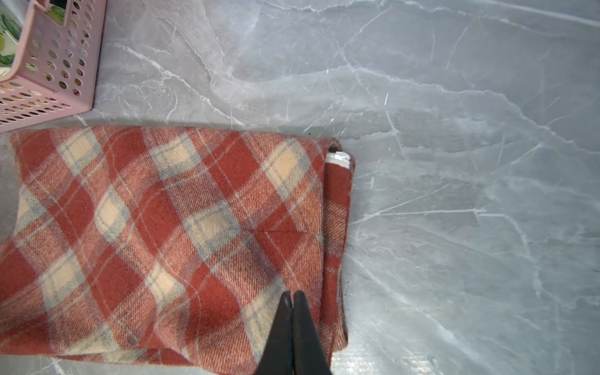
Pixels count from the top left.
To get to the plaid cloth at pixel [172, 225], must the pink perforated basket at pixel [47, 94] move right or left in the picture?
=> Right.
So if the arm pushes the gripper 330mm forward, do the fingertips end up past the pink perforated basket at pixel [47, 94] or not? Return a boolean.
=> True
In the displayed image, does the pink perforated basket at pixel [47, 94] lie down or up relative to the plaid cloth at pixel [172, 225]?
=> Up.
